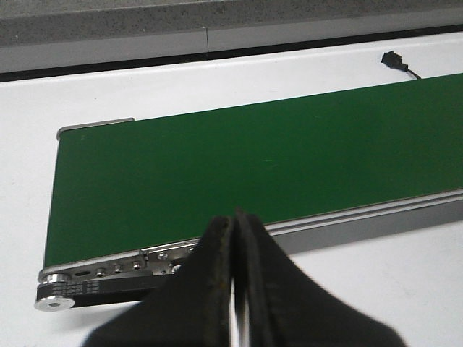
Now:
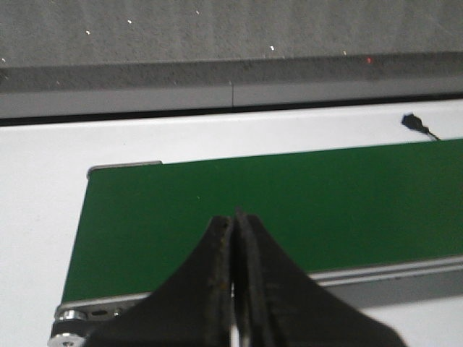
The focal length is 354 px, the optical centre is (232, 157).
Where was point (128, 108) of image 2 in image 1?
[96, 59]
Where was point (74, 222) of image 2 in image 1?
[52, 184]
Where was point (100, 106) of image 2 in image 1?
[66, 59]
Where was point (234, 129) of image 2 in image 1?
[210, 77]
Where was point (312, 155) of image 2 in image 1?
[289, 102]
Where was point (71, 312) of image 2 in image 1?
[55, 276]
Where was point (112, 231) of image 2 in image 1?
[89, 193]
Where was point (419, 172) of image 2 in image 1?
[397, 114]
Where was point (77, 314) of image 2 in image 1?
[61, 277]
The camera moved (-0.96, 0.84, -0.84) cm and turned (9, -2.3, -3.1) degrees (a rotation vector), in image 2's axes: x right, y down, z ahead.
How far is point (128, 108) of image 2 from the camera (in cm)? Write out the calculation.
In image 1: (96, 59)
Lens distortion: small
Corrected for the turn = (96, 59) rotated by (-9, 2.3, 3.1) degrees = (120, 111)
Shift in x = 120 - 128 = -8 px, too small to triangulate
Depth ≈ 56.8 cm
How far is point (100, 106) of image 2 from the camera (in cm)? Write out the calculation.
In image 1: (66, 59)
Lens distortion: small
Corrected for the turn = (66, 59) rotated by (-9, 2.3, 3.1) degrees = (92, 110)
Shift in x = 92 - 100 = -8 px, too small to triangulate
Depth ≈ 56.1 cm
